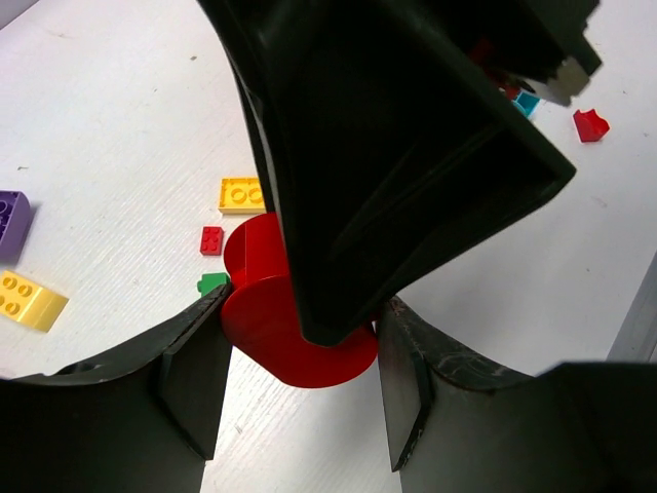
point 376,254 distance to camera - 101 millimeters
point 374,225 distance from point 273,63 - 44 millimeters
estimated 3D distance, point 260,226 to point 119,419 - 78 millimeters
